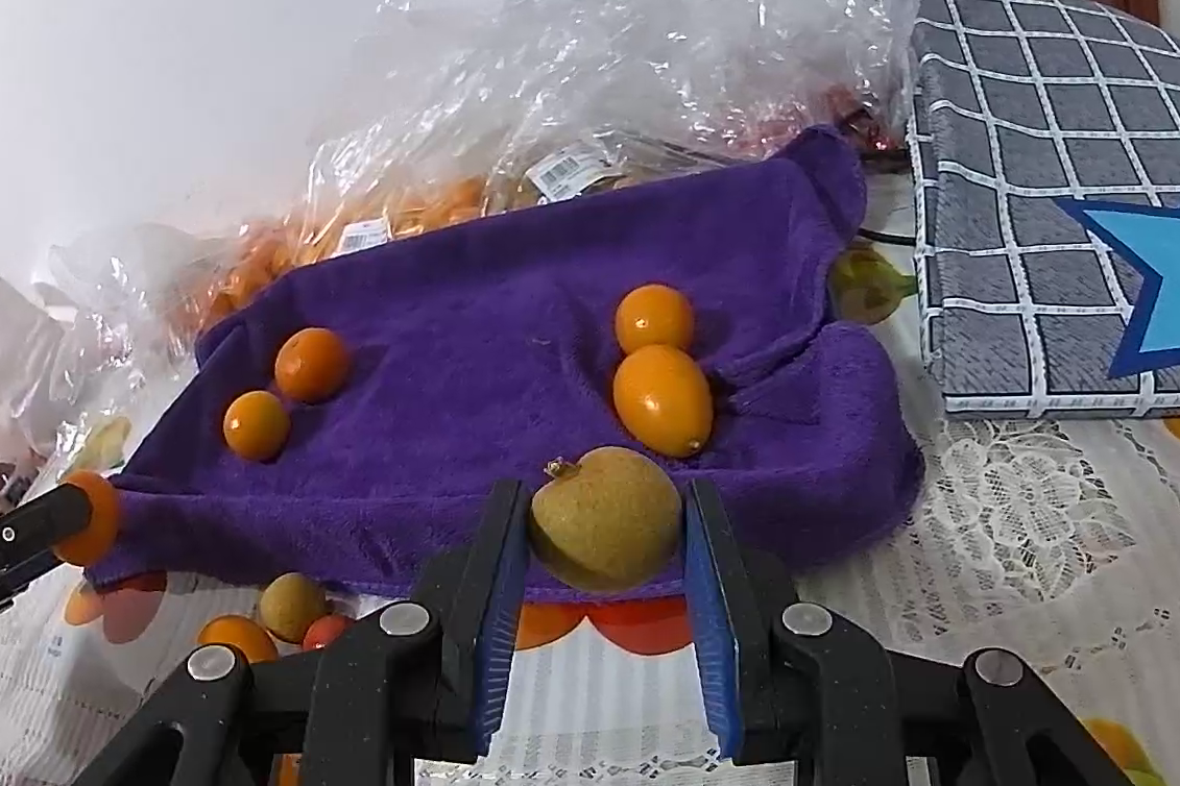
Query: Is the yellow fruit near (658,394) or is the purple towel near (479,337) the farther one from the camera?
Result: The purple towel is deeper.
